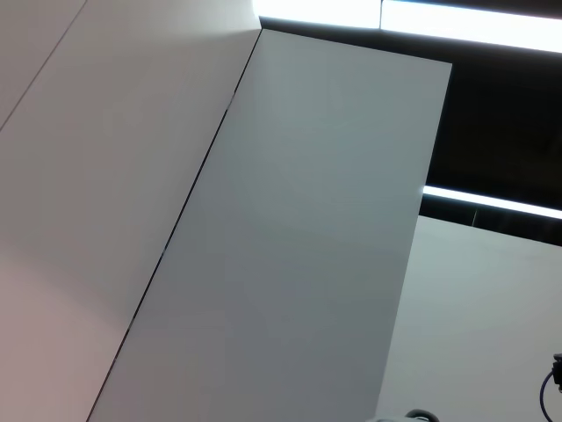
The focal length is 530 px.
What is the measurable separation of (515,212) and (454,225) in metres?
1.000

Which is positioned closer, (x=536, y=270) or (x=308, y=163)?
(x=308, y=163)

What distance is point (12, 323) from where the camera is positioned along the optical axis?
0.616 metres

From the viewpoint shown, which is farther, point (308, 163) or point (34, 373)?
point (308, 163)

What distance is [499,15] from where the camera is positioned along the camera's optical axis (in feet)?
3.572

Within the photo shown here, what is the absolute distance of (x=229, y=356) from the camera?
0.819m

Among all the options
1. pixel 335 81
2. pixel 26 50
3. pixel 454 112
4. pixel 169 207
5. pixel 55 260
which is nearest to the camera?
pixel 26 50

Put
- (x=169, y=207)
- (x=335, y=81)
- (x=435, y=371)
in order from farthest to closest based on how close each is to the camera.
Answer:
(x=435, y=371), (x=335, y=81), (x=169, y=207)

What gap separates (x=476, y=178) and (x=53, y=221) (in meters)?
3.445

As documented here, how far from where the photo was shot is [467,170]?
3.643m

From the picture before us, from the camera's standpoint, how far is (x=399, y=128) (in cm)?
99.2

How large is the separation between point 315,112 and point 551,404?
222.8cm

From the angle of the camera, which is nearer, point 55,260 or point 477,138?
point 55,260

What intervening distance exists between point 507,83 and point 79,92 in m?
2.807

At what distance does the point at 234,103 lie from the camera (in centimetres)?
105.9

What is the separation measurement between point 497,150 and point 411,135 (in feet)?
8.782

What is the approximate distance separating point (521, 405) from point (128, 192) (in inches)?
93.31

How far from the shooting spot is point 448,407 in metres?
2.531

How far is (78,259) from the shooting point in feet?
2.323

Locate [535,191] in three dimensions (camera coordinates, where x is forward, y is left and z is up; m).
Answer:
(3.572, -1.718, 0.146)

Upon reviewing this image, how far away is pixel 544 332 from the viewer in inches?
104.59

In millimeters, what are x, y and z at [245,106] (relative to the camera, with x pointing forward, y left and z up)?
(1052, 59, 210)

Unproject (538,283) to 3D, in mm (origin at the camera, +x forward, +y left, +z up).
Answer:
(2791, -1361, -363)
